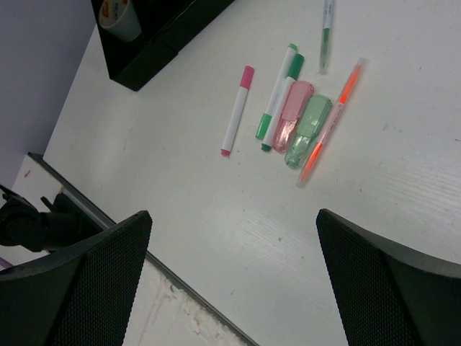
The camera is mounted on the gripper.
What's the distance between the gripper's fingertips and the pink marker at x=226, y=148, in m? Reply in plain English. From the fingertips, the distance to the pink marker at x=226, y=148 comes to 0.223 meters.
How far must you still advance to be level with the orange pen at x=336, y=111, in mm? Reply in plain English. To be level with the orange pen at x=336, y=111, the gripper must still advance 165 millimeters.
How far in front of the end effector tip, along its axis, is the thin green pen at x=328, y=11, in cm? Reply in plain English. Counting only the direction the gripper points, the thin green pen at x=328, y=11 is ahead of the jaw tips by 28.5 centimeters.
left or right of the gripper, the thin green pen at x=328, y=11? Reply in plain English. With respect to the fingers, the thin green pen at x=328, y=11 is located on the right.
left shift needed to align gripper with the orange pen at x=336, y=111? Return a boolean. false
